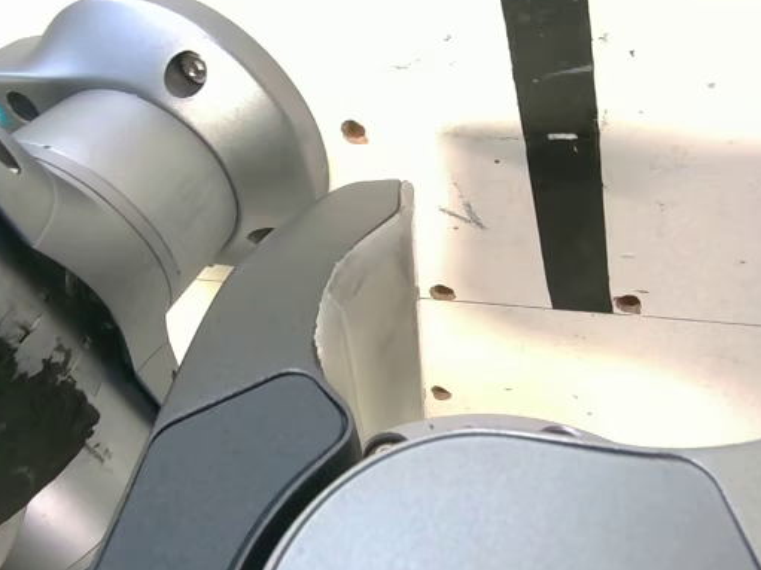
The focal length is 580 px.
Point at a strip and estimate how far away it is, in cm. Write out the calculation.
Location: (554, 93)
Opposite edges: (516, 100), (595, 94)
Apparent size = √((595 - 516)² + (100 - 94)²) = 79 px
Real size ≈ 2.0 cm
Depth = focal length · real size / apparent size = 580 · 2.0 / 79 = 14.7 cm
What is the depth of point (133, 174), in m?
0.154
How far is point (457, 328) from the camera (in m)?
0.226
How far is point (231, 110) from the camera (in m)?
0.170
